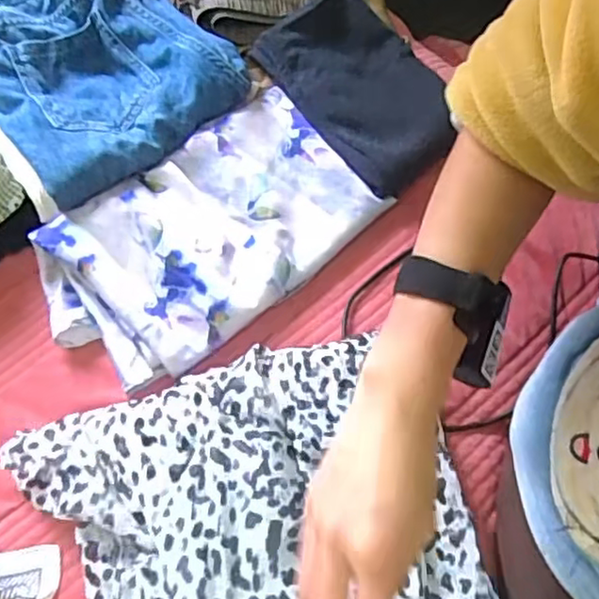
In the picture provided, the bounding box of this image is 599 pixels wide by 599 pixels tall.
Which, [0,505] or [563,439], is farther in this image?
[0,505]

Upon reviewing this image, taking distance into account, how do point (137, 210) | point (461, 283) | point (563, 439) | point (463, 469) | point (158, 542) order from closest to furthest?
point (461, 283) < point (563, 439) < point (158, 542) < point (463, 469) < point (137, 210)

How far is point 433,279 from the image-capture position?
1.261 ft

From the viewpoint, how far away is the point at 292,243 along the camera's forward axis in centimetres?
63.5

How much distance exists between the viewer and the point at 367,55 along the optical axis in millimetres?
700

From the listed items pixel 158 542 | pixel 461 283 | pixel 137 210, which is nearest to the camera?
pixel 461 283

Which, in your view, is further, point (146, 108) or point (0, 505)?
point (146, 108)

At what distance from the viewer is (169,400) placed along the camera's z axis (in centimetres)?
56.7

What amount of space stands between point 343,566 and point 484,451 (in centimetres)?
26.6

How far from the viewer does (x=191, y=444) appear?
54.3 cm

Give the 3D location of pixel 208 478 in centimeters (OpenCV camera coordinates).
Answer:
(-7.1, 13.7, 52.9)

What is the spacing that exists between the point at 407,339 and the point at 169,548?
0.257 m

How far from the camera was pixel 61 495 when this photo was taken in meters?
0.546

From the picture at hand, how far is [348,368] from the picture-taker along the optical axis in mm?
550

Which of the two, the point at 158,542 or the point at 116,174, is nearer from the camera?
the point at 158,542

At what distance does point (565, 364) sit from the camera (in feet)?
1.563

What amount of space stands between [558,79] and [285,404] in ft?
1.116

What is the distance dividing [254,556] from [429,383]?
0.731ft

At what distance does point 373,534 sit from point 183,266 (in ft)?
1.144

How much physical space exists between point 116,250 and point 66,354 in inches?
4.28

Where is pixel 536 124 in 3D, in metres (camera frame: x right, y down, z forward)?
(0.127, -0.094, 0.333)

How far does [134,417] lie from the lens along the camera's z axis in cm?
56.3

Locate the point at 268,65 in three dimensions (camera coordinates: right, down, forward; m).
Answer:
(-0.035, -0.273, 0.719)
